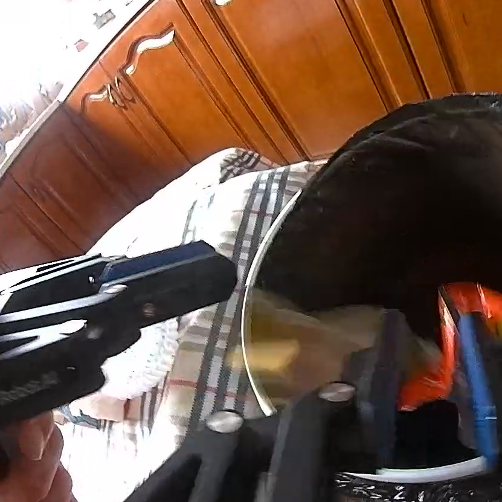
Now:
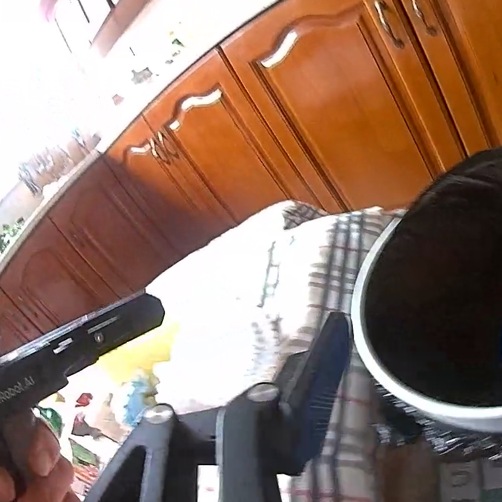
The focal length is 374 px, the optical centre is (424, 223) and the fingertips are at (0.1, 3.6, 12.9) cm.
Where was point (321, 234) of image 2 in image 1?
[239, 195]
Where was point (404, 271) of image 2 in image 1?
[318, 244]
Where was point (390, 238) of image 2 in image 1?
[293, 208]
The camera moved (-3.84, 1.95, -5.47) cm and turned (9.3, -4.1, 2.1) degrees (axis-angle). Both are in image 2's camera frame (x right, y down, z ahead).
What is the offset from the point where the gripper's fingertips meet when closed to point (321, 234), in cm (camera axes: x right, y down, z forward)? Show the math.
Same point in image 1: (239, 195)
Lens distortion: too large to triangulate
Estimated depth ≈ 36.8 cm
Right of the camera ≈ -10.4 cm
Down from the camera ≈ 1.1 cm
From the fingertips = (right, down, depth) − fingertips = (-10.4, 1.1, 36.8) − (0.1, 3.6, 12.9) = (-10.5, -2.5, 23.9) cm
Would the fingertips close on that exact spot? no
